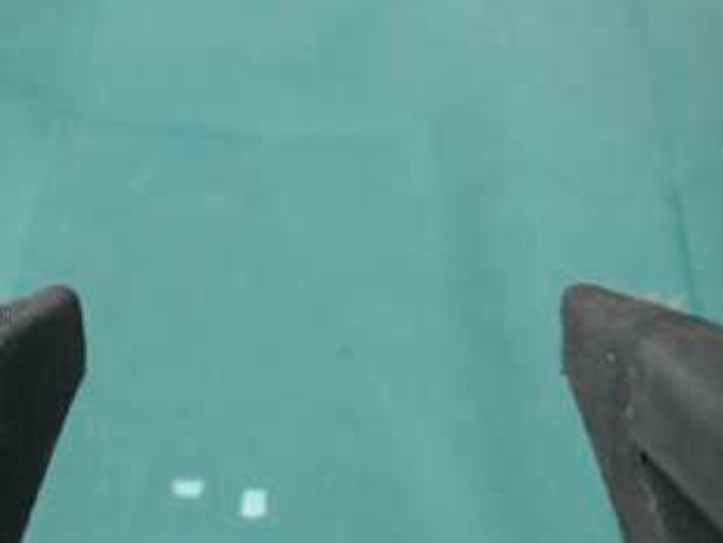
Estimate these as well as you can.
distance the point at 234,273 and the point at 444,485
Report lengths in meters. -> 0.107 meters.
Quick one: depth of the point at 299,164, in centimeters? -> 54.9 centimeters.
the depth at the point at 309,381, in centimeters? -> 47.8 centimeters.
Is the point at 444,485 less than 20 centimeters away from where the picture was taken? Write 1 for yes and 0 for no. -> 0
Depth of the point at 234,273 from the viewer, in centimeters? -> 50.8 centimeters.
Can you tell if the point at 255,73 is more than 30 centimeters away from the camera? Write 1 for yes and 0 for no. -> 1
